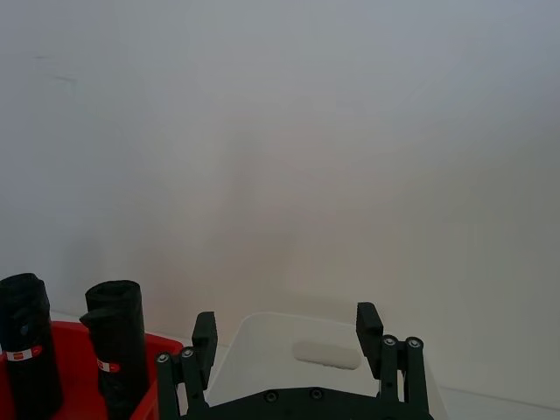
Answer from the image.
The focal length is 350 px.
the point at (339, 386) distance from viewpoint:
39.2 cm.
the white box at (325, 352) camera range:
39.0 cm.
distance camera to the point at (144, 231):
46.8 cm.
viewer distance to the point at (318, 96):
37.7 cm.
